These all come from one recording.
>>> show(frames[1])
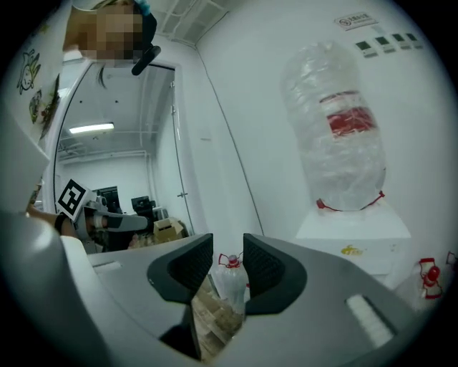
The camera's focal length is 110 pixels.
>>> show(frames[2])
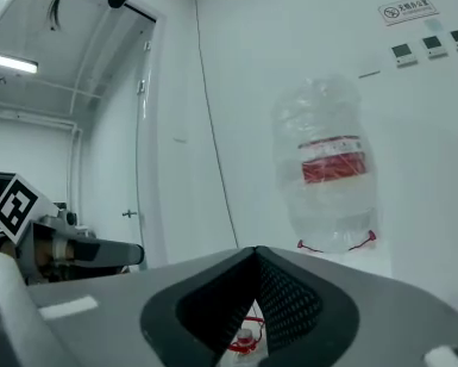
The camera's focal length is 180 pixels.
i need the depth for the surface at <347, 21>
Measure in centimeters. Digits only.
48

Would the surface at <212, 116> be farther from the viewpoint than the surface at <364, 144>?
Yes

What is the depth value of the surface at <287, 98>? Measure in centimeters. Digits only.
43

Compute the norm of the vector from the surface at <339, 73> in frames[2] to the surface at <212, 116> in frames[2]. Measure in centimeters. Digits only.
68

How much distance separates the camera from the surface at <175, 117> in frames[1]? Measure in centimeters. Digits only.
77

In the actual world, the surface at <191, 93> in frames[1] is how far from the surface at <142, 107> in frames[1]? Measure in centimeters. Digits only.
258

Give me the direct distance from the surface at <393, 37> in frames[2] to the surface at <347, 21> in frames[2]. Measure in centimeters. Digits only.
21

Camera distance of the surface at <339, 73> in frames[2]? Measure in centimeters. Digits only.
53

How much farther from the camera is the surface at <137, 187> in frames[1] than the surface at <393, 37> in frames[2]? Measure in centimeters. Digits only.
286

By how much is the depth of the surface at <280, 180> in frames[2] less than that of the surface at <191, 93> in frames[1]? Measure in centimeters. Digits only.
35

